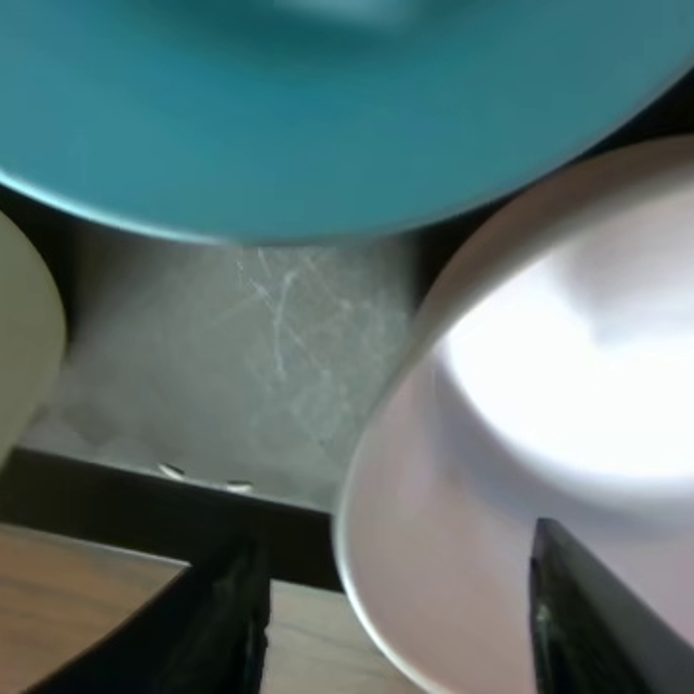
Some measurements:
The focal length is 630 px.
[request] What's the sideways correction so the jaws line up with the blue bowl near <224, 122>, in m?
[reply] Should be 0.024m left.
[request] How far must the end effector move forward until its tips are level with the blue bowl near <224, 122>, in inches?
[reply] 0.9in forward.
